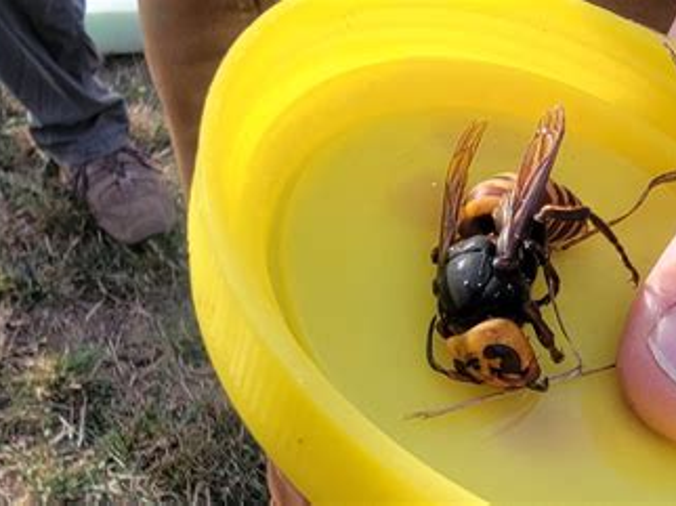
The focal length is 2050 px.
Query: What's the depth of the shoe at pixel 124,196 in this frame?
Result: 334.1 centimetres
